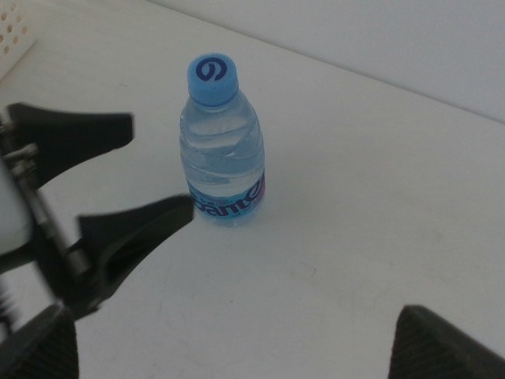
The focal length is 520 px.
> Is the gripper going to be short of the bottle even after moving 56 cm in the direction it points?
no
